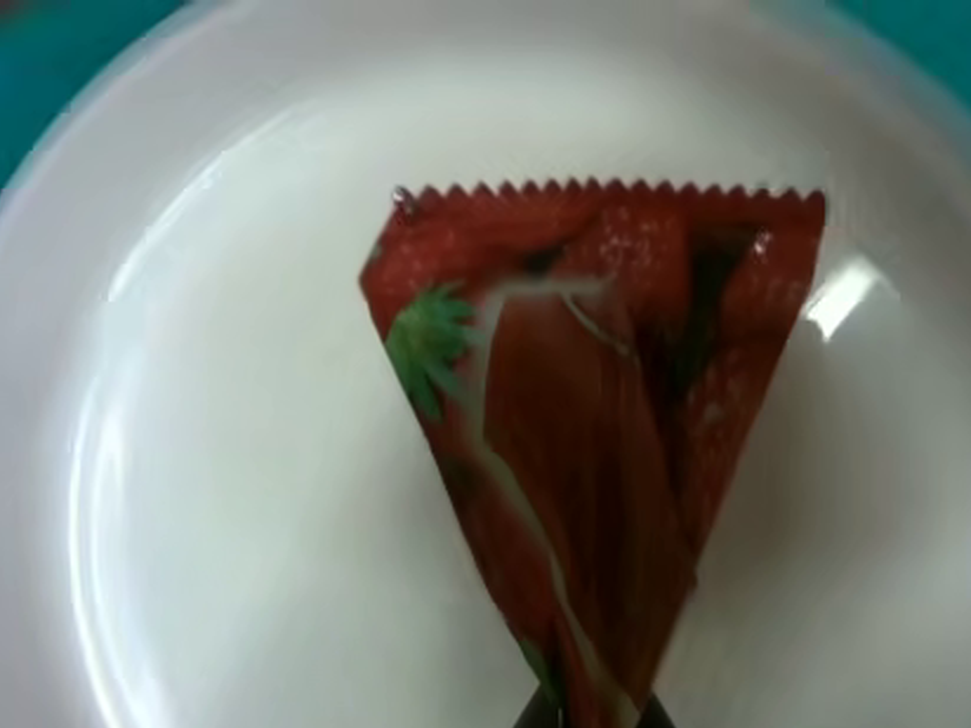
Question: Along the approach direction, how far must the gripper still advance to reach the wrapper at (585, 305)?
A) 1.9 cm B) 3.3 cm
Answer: B) 3.3 cm

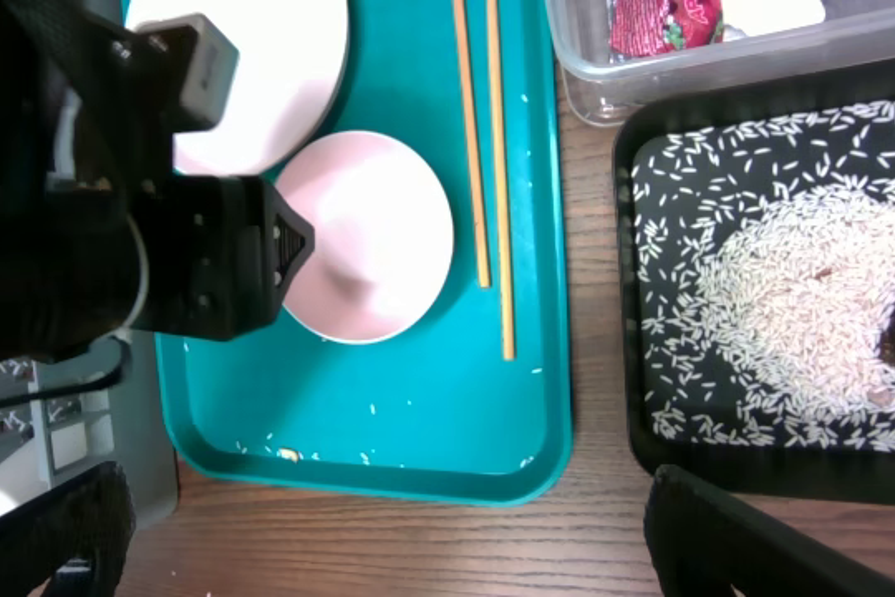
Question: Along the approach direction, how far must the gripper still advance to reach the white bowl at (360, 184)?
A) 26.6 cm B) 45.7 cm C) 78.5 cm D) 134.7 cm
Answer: A) 26.6 cm

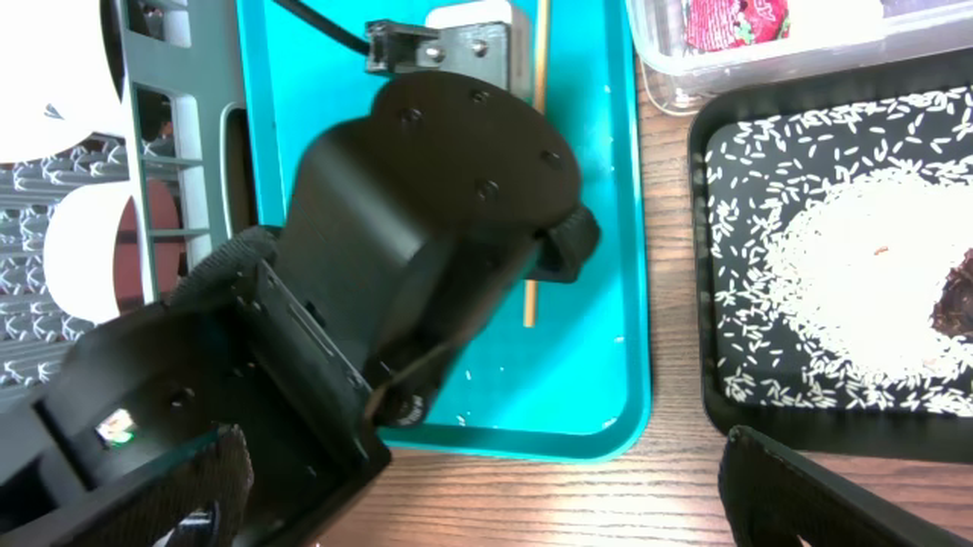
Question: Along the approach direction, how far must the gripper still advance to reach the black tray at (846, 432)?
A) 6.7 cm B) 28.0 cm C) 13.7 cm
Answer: C) 13.7 cm

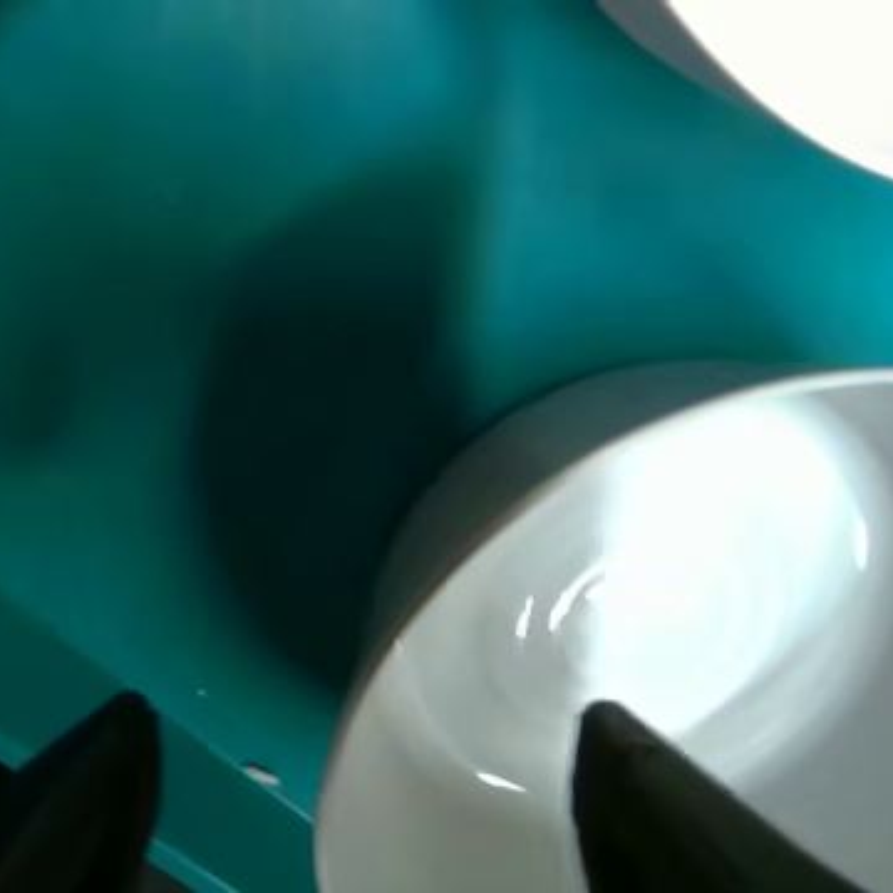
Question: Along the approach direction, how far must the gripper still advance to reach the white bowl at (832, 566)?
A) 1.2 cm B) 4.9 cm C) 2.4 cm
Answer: B) 4.9 cm

